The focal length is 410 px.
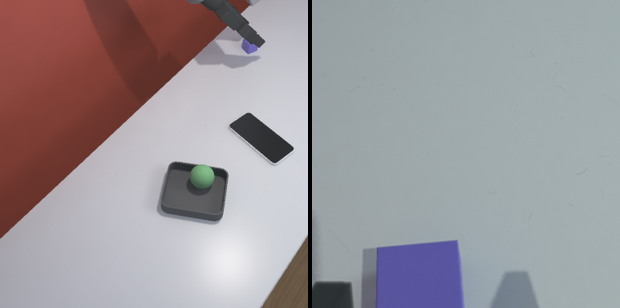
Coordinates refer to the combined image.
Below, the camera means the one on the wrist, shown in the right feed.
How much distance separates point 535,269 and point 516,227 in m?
0.02

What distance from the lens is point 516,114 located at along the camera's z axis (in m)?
0.22

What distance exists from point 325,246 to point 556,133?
128mm

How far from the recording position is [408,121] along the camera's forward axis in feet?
0.73

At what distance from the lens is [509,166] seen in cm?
20.8

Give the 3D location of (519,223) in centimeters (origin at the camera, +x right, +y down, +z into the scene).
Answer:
(2.5, 3.3, 19.4)

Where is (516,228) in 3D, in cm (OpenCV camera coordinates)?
(2.4, 3.5, 19.3)

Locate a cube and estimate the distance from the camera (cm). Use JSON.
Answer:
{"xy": [420, 276], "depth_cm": 15.3}

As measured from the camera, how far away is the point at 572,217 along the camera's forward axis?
7.65 inches

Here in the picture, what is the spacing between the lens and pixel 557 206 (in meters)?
0.20

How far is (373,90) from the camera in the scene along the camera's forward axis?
232 millimetres

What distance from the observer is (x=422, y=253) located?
0.16m

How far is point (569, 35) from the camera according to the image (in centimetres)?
24.7

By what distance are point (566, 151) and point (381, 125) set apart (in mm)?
99

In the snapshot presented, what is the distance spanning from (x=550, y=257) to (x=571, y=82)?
0.330 ft
